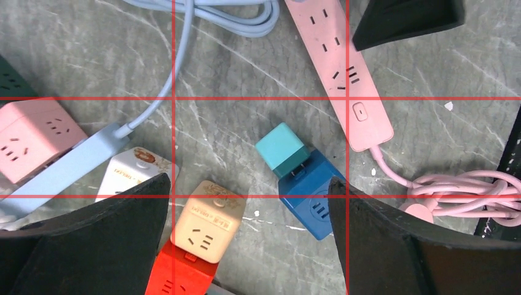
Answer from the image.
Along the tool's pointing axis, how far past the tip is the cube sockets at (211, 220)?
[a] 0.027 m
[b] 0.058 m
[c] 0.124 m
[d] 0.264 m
[a] 0.027 m

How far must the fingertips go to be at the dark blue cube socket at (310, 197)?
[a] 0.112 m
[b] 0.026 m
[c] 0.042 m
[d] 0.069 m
[a] 0.112 m

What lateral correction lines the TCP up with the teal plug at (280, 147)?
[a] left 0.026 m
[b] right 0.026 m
[b] right 0.026 m

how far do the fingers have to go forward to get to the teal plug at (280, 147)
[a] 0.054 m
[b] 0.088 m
[b] 0.088 m

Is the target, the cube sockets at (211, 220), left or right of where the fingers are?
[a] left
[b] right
[a] left

